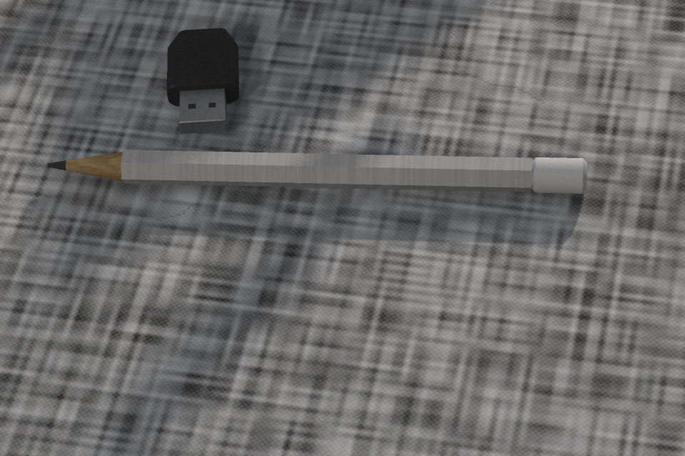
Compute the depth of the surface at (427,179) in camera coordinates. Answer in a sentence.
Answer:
The surface at (427,179) has a depth from the camera of 60.1 cm.
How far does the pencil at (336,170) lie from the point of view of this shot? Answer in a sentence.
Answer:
Looking through the camera, the pencil at (336,170) is about 60.2 cm away.
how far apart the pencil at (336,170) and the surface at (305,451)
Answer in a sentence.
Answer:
As the crow flies, the pencil at (336,170) to the surface at (305,451) is 8.4 cm.
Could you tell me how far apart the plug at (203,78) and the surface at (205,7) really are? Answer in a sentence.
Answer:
distance from the plug at (203,78) to the surface at (205,7) is roughly 3.8 cm
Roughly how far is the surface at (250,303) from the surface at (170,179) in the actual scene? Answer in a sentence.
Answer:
The Euclidean distance from the surface at (250,303) to the surface at (170,179) measures 4.4 cm.
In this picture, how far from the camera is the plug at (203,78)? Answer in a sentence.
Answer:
From the lens, the plug at (203,78) is about 62.7 cm away.
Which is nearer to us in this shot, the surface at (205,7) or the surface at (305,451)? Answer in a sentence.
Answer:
Out of the surface at (205,7) and the surface at (305,451), closest to the camera is the surface at (305,451).
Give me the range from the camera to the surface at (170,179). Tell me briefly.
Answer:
The depth of the surface at (170,179) is 60.7 cm.
